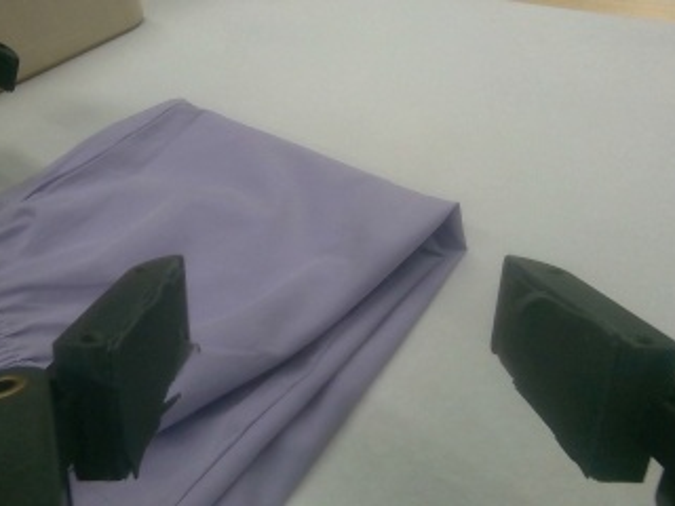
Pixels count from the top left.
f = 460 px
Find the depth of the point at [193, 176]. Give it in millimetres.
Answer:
257
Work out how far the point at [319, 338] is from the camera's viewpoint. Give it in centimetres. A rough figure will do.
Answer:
17
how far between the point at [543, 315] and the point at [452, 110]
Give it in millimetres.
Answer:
223
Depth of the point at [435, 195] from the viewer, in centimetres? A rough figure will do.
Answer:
23
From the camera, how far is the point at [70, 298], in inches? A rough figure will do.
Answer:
8
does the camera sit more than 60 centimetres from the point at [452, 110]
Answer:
Nope
